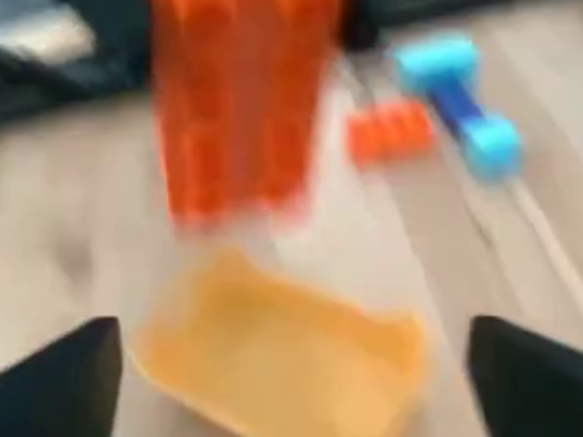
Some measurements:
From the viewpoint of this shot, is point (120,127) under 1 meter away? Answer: Yes.
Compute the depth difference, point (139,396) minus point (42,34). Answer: About -0.285 meters.
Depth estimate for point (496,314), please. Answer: Close to 0.397 meters.
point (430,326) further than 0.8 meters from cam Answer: No.
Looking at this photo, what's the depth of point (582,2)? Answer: Somewhere near 0.595 meters.
